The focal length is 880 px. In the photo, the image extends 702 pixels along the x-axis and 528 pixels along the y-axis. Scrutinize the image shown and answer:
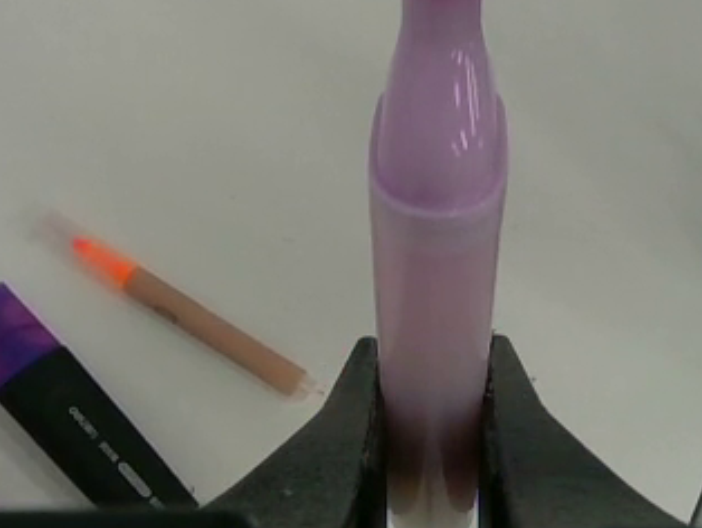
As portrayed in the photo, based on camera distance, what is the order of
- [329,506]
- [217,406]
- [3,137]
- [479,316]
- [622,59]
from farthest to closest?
[622,59]
[3,137]
[217,406]
[479,316]
[329,506]

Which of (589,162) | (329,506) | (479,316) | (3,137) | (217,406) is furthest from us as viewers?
(589,162)

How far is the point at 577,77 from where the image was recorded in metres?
0.49

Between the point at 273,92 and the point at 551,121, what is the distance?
6.05 inches

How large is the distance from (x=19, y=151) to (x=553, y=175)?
25.1 centimetres

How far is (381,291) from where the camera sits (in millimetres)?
103

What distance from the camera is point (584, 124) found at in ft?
1.56

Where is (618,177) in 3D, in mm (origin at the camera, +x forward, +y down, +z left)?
(464, -47, -145)

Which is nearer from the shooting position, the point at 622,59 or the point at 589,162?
the point at 589,162

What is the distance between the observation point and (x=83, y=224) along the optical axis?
35.2cm

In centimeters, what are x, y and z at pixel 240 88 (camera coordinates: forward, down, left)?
(41.1, -8.1, 5.0)

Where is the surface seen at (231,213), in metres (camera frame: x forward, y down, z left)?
(0.375, -0.021, 0.049)

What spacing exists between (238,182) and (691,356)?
0.763ft

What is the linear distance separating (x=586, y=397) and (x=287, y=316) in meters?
0.14

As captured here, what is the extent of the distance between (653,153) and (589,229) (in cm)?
8.2

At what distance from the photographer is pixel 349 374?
0.13 metres

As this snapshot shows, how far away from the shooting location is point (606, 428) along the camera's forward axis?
38.0 centimetres

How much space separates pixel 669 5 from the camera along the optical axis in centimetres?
56.3

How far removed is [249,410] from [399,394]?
0.23 m

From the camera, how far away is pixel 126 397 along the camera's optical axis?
12.72 inches

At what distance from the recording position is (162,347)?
1.103 feet

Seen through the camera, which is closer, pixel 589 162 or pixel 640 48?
pixel 589 162
